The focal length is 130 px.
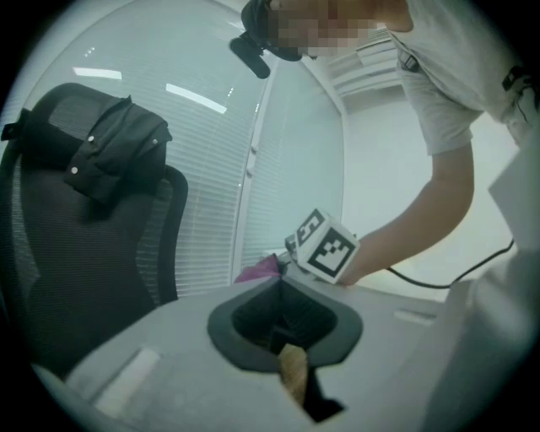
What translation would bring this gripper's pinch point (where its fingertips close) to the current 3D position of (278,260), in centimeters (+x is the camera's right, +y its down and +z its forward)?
(0.3, 3.1, 11.6)

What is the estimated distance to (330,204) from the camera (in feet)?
3.468

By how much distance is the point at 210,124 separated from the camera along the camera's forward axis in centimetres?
40.2

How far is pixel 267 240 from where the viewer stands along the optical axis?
620 mm

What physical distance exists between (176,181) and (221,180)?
169 millimetres

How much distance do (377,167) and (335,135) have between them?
1.914 feet

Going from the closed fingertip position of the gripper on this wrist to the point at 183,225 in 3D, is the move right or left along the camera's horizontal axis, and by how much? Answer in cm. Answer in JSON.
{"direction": "left", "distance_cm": 31.2}

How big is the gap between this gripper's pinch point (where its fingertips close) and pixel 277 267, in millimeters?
114

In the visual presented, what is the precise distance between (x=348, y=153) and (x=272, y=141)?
1249 millimetres

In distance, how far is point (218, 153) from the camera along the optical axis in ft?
1.450

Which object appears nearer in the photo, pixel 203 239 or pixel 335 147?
pixel 203 239

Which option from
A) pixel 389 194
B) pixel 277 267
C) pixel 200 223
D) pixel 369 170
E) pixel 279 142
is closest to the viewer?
pixel 277 267

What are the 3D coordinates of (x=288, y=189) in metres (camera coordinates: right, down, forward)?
(0.084, -0.141, 0.694)

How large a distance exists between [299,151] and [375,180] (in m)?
1.005

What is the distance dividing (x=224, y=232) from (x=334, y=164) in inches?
44.56

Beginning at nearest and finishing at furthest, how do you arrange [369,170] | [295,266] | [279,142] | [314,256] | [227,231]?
[314,256], [295,266], [227,231], [279,142], [369,170]

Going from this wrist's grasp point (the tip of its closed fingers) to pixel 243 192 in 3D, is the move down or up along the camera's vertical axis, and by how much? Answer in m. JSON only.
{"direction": "up", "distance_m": 0.145}

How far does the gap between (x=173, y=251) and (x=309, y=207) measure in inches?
30.21

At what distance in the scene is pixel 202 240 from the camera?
1.391 ft

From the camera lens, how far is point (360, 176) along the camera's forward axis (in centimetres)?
123.7

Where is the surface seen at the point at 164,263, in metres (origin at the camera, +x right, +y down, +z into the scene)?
(-0.271, 0.122, 0.248)

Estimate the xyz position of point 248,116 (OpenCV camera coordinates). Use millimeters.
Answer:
(-115, -463, 503)

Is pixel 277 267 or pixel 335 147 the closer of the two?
pixel 277 267

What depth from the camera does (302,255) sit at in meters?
0.141

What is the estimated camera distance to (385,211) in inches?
40.58

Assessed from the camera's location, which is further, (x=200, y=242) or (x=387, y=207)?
(x=387, y=207)

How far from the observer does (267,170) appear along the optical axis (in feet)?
1.954
